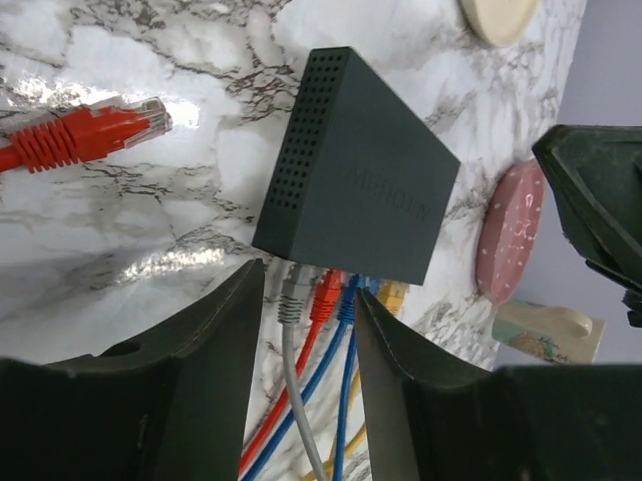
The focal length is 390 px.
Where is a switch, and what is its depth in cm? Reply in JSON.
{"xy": [361, 170], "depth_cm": 20.1}
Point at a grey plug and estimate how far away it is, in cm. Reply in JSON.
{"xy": [292, 302], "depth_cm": 19.9}
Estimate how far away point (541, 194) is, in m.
0.554
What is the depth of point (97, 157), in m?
0.119
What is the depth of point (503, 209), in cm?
43.9
